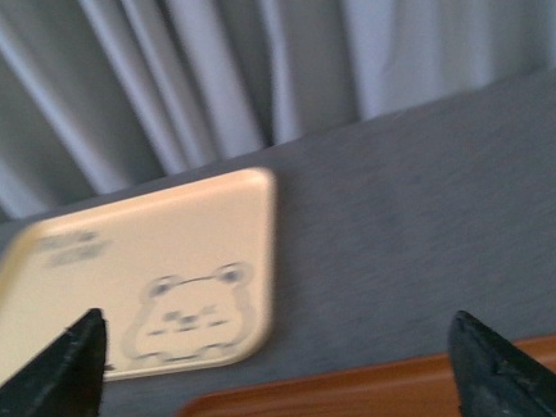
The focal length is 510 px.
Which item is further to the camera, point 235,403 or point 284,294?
point 284,294

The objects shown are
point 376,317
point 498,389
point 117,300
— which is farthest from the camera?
point 117,300

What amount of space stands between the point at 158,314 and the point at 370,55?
0.31 m

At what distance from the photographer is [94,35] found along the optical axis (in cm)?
49.7

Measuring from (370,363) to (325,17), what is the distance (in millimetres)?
322

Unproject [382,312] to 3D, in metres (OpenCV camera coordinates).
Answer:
(0.071, 0.072, 0.360)

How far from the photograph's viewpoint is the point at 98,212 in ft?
1.87

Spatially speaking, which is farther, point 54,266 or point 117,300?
point 54,266

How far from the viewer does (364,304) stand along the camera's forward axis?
0.37m

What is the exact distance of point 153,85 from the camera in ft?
1.68

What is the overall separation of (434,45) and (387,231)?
0.623 feet

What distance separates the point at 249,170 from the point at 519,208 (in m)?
0.26

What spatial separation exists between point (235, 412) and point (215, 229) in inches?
7.79

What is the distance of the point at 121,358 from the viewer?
402mm

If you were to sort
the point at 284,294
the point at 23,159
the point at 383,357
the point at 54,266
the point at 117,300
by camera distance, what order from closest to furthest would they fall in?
the point at 383,357, the point at 284,294, the point at 117,300, the point at 54,266, the point at 23,159

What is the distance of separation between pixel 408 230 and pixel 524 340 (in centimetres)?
12.6

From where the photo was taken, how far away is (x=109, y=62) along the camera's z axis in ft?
1.68

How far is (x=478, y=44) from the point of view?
494 millimetres

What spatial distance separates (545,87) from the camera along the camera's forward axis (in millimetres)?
491

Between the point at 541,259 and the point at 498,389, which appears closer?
the point at 498,389

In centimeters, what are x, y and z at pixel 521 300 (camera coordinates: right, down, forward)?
(15.3, 5.9, 33.4)

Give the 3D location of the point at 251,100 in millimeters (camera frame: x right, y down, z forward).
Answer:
(-29, -114, 539)

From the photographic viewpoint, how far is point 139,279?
47.1 cm
